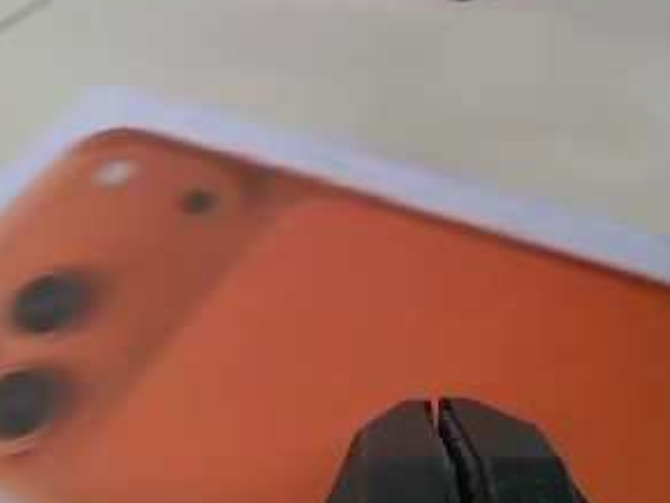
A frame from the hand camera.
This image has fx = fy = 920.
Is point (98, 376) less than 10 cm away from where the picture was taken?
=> no
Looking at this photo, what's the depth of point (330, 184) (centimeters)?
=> 19.1 cm
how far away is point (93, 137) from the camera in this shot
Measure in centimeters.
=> 22.1 cm
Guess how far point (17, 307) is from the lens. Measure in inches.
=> 6.9 in
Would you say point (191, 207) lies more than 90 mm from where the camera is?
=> yes
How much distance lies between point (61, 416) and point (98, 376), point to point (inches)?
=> 0.4 in
